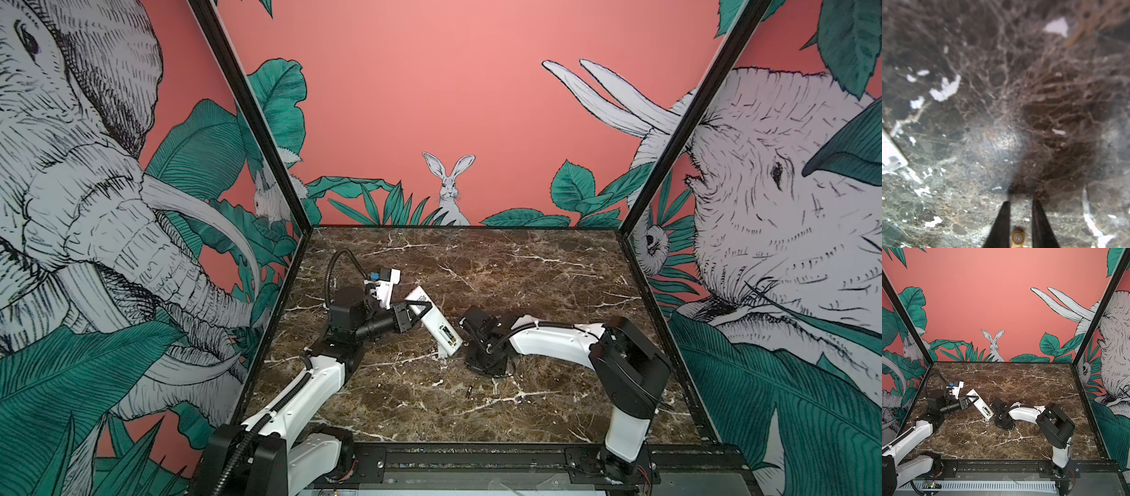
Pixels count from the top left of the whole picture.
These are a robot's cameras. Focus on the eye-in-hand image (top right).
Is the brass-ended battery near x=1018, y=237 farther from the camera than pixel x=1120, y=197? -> yes
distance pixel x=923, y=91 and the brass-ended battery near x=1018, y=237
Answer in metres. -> approximately 0.119 m
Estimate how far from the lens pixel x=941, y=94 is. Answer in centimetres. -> approximately 7.8 cm
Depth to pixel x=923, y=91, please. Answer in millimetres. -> approximately 81 mm
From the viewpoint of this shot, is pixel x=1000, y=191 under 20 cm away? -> yes
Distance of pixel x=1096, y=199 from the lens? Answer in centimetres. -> approximately 7.5 cm
